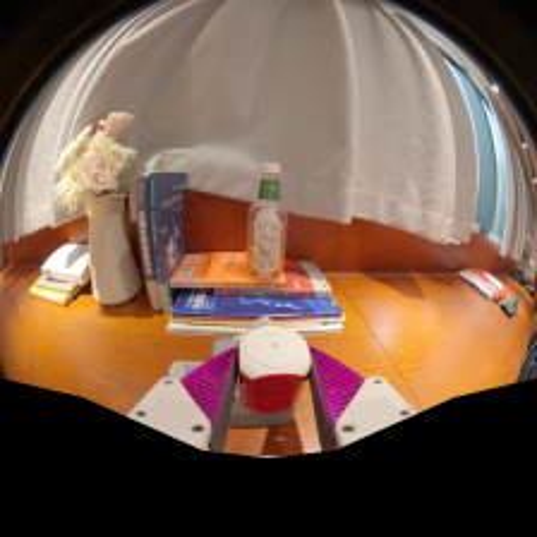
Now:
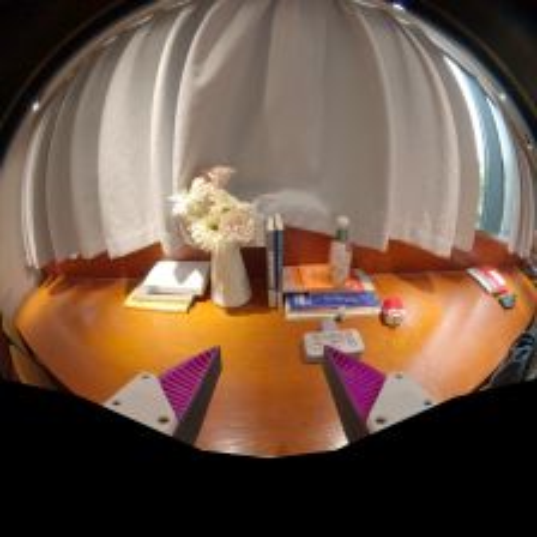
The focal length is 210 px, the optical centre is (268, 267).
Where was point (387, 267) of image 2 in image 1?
[353, 262]
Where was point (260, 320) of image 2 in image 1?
[132, 326]
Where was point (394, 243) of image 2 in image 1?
[363, 225]
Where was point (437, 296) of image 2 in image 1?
[428, 301]
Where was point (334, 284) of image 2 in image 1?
[258, 277]
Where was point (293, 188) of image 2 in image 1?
[212, 140]
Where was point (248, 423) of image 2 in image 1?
out of view
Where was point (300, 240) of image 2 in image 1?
[216, 214]
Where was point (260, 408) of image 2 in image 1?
hidden
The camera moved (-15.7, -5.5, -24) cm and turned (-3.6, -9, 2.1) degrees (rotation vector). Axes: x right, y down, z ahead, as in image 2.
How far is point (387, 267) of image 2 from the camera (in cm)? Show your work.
Match in image 1: (353, 262)
Lens distortion: too large to triangulate
Estimated depth ≈ 73.3 cm
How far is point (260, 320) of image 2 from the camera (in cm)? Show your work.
Match in image 1: (132, 326)
Lens distortion: too large to triangulate
Estimated depth ≈ 57.1 cm
